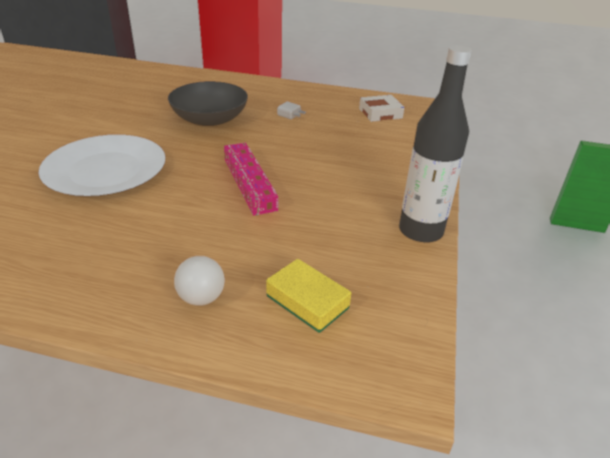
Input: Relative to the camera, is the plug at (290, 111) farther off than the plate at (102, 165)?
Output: Yes
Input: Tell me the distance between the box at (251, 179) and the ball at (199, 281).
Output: The straight-line distance between the box at (251, 179) and the ball at (199, 281) is 0.290 metres.
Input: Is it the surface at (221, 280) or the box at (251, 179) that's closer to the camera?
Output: Of the two, the surface at (221, 280) and the box at (251, 179), the one nearest the camera is the surface at (221, 280).
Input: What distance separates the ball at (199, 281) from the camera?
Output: Relative to the camera, the ball at (199, 281) sits at a depth of 0.670 metres.
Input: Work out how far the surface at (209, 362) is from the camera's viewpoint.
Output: Relative to the camera, the surface at (209, 362) sits at a depth of 0.636 metres.
